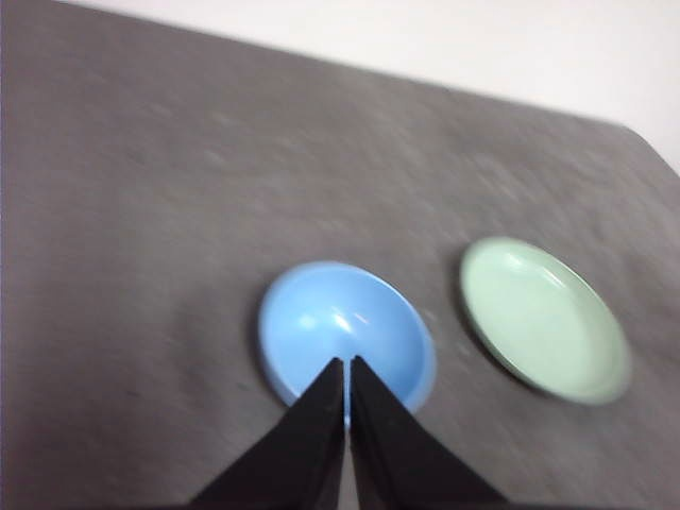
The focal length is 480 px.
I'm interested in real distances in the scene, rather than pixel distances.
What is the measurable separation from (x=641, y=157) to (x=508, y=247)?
0.633 meters

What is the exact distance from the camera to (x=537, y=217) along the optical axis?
681 mm

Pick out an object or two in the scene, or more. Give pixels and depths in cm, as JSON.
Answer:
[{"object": "blue bowl", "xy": [345, 335], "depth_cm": 40.9}, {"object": "green plate", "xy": [544, 320], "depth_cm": 53.6}]

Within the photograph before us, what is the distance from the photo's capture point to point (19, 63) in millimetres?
485

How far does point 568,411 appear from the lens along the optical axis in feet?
1.544

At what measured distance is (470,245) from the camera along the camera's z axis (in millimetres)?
579

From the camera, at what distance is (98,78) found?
0.516 meters

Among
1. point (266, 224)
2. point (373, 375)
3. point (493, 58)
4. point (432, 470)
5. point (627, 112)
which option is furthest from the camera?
point (627, 112)

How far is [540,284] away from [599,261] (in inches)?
6.14

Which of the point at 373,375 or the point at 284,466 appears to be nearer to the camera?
the point at 284,466

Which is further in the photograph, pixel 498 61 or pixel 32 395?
pixel 498 61

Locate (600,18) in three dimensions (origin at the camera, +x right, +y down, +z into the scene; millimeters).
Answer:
(441, -414, 845)

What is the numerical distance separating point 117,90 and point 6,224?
210 mm

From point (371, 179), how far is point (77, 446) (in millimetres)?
410

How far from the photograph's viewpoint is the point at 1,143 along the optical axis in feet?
1.361

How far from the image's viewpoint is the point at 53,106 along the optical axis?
466 millimetres

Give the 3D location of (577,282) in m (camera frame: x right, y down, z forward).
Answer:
(0.274, 0.032, 0.578)

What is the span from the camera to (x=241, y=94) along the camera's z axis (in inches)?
23.58
